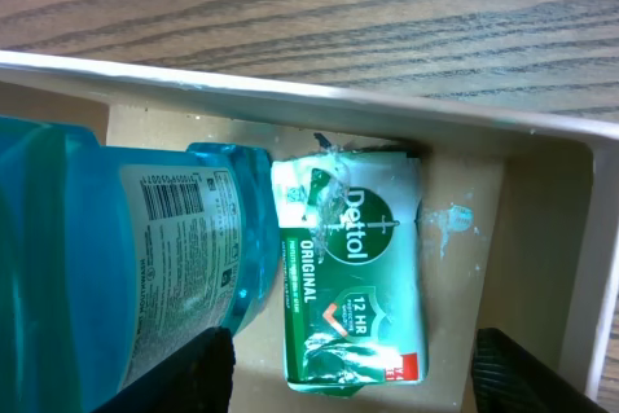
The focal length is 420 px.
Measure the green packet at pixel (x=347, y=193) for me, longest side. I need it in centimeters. approximately 8.8 cm
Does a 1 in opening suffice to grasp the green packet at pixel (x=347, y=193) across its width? no
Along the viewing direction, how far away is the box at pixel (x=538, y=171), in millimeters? approximately 130 mm
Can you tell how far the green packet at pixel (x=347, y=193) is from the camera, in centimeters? approximately 14.8 cm
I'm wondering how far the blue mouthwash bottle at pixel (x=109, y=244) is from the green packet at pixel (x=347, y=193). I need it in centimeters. approximately 8.0 cm
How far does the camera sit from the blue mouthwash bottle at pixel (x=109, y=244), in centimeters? approximately 8.7 cm
